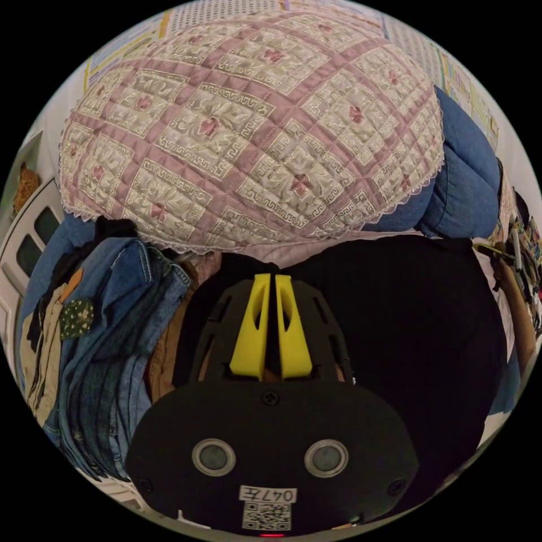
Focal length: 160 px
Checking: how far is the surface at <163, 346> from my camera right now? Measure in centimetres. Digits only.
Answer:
29
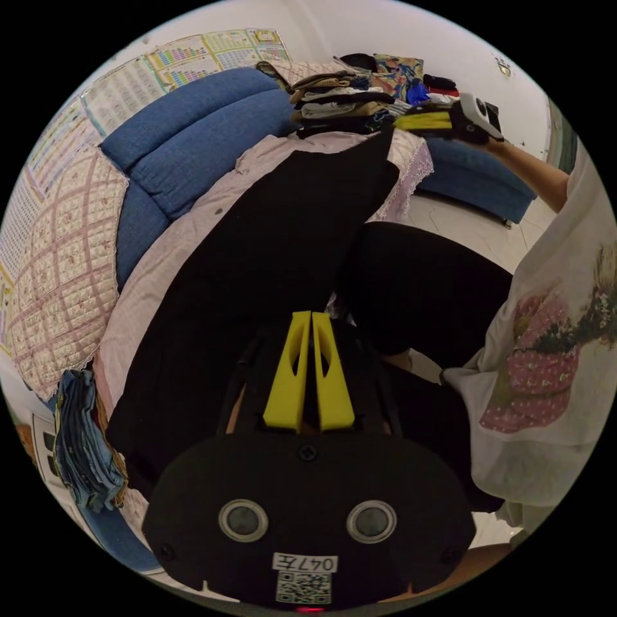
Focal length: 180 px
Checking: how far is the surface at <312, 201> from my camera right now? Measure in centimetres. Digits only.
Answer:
43
